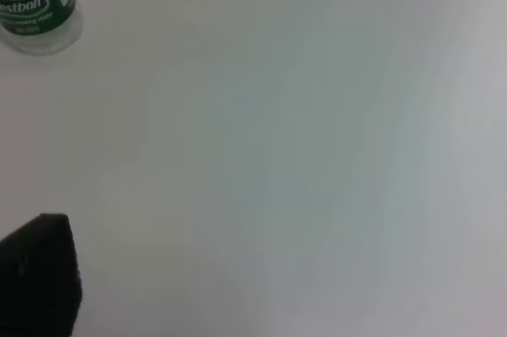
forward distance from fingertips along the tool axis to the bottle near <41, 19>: 26.1 cm
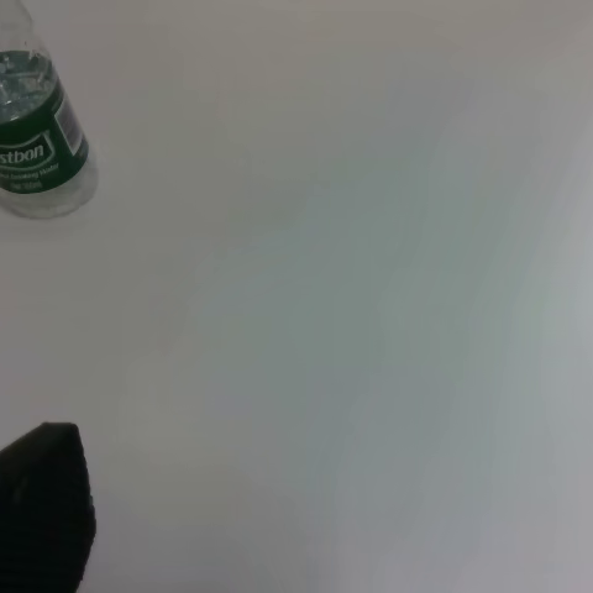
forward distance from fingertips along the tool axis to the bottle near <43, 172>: 26.0 cm
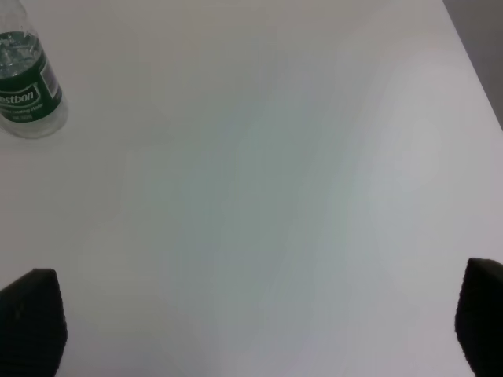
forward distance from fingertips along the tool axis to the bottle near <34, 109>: 26.1 cm
